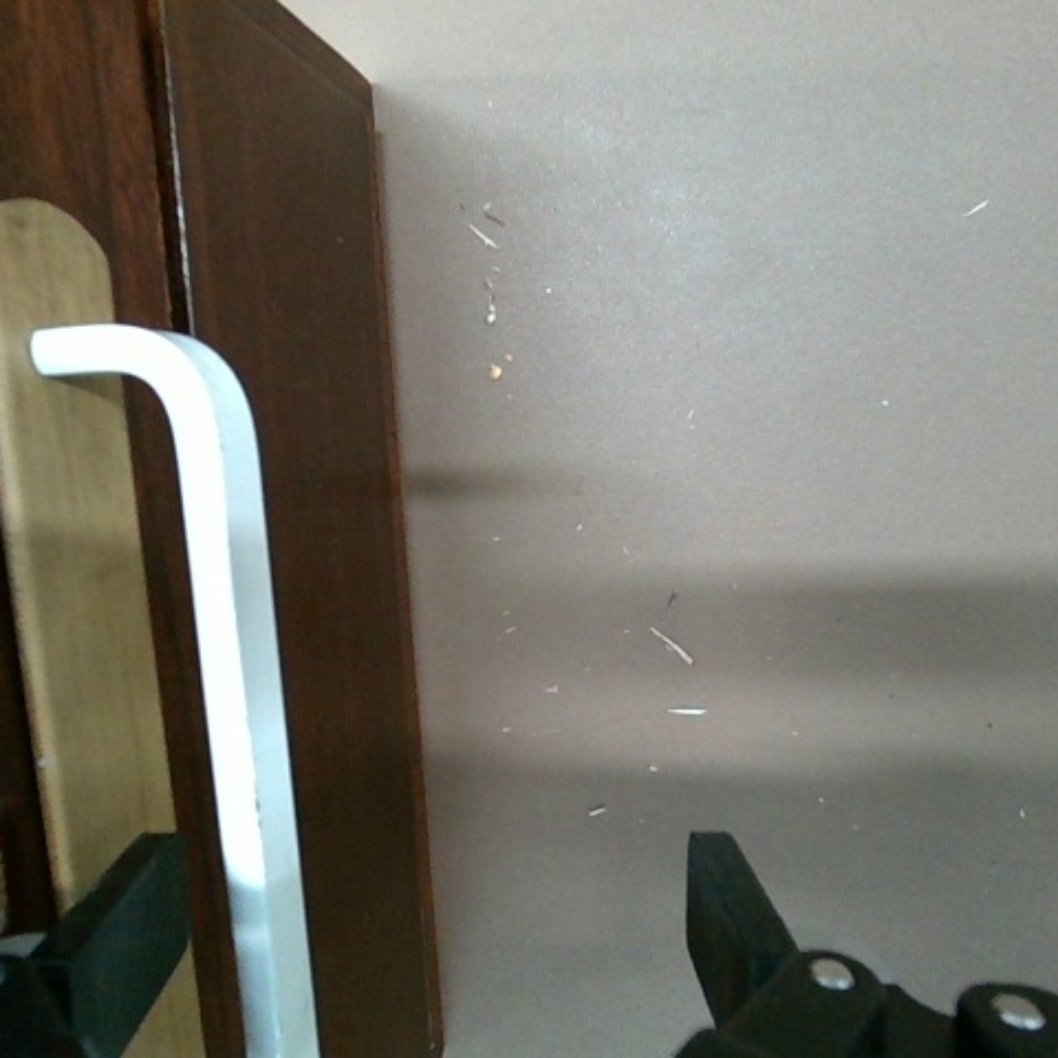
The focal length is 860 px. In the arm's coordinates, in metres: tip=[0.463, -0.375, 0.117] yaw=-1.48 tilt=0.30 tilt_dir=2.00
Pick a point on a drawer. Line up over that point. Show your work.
Drawer: pixel (20, 662)
Spot straight below the gripper: (564, 657)
Error right in the image ≈ -0.055 m
Error up in the image ≈ 0.049 m
Image right, in the arm's axes = (cos(yaw), sin(yaw)) = (cos(-1.48), sin(-1.48)) = (0.091, -0.996)
Image up, in the arm's axes = (-sin(yaw), cos(yaw)) = (0.996, 0.091)
Move = error right × image right + error up × image up = -0.055 × (0.091, -0.996) + 0.049 × (0.996, 0.091) = (0.044, 0.059) m
Target = tip + move = (0.463, -0.375) + (0.044, 0.059) = (0.507, -0.316) m
Length of the move = √(0.044² + 0.059²) = 0.074 m
Lined up already (within 0.02 m)? 0.074 ≥ 0.02, so no
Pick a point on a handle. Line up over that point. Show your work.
Handle: pixel (232, 662)
Spot straight below the gripper: (564, 657)
Error right in the image ≈ -0.019 m
Error up in the image ≈ 0.050 m
Image right, in the arm's axes = (cos(yaw), sin(yaw)) = (cos(-1.48), sin(-1.48)) = (0.091, -0.996)
Image up, in the arm's axes = (-sin(yaw), cos(yaw)) = (0.996, 0.091)
Move = error right × image right + error up × image up = -0.019 × (0.091, -0.996) + 0.050 × (0.996, 0.091) = (0.048, 0.023) m
Target = tip + move = (0.463, -0.375) + (0.048, 0.023) = (0.511, -0.352) m
Length of the move = √(0.048² + 0.023²) = 0.053 m
Lined up already (within 0.02 m)? 0.053 ≥ 0.02, so no
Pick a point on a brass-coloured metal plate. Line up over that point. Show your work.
Brass-coloured metal plate: pixel (65, 662)
Spot straight below the gripper: (564, 657)
Error right in the image ≈ -0.052 m
Error up in the image ≈ 0.047 m
Image right, in the arm's axes = (cos(yaw), sin(yaw)) = (cos(-1.48), sin(-1.48)) = (0.091, -0.996)
Image up, in the arm's axes = (-sin(yaw), cos(yaw)) = (0.996, 0.091)
Move = error right × image right + error up × image up = -0.052 × (0.091, -0.996) + 0.047 × (0.996, 0.091) = (0.042, 0.056) m
Target = tip + move = (0.463, -0.375) + (0.042, 0.056) = (0.505, -0.319) m
Length of the move = √(0.042² + 0.056²) = 0.070 m
Lined up already (within 0.02 m)? 0.070 ≥ 0.02, so no
